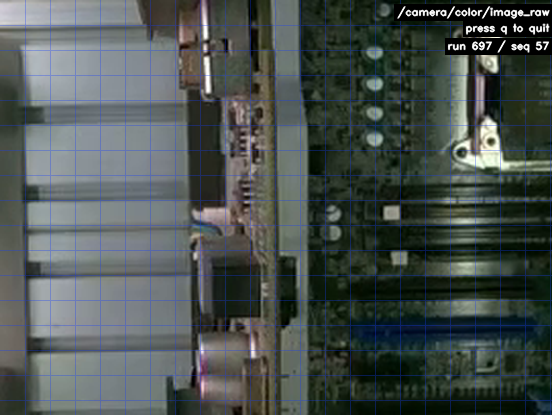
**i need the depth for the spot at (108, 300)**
Approximately 0.408 m.

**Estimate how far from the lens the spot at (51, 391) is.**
Approximately 0.407 m.

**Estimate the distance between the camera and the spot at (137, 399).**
Approximately 0.412 m.

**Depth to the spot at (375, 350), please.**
Approximately 0.408 m.

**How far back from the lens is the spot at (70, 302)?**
Approximately 0.405 m.

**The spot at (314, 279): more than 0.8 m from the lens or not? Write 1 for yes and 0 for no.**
0

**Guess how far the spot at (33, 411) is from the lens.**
Approximately 0.406 m.

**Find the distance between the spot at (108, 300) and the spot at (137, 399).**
Approximately 0.055 m.

